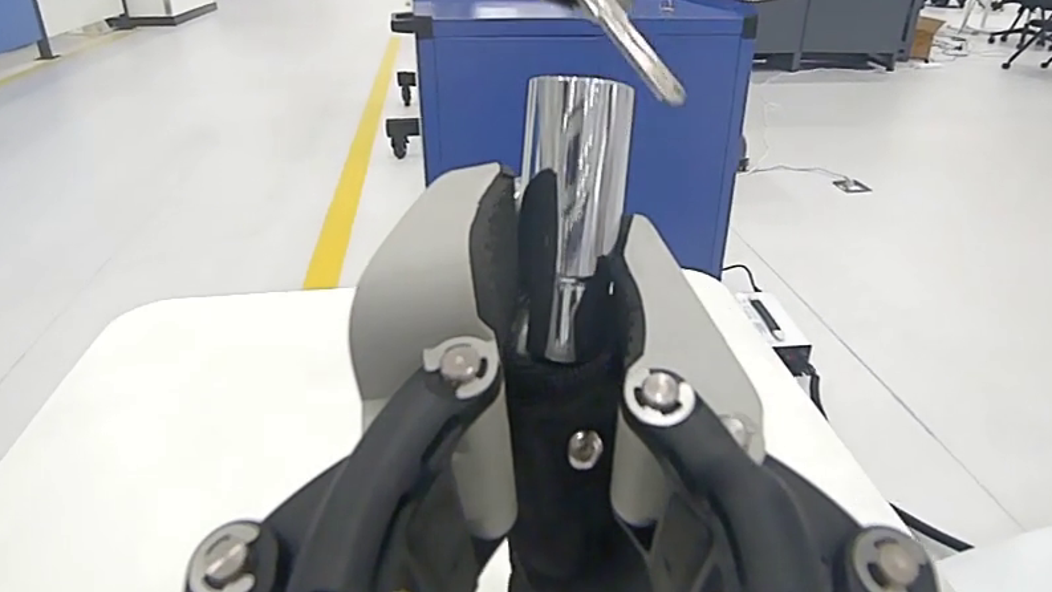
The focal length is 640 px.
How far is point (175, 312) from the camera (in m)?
0.599
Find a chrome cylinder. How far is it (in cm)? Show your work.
Location: (576, 159)
Edge pixels: (569, 347), (582, 75)
Apparent span = √((582 − 569)² + (347 − 75)²) = 272 px
Physical span ≈ 4.8 cm
Depth = focal length × physical span ÷ apparent span = 640 × 4.8 ÷ 272 = 11.3 cm
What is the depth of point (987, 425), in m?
1.393
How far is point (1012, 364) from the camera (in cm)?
158.9
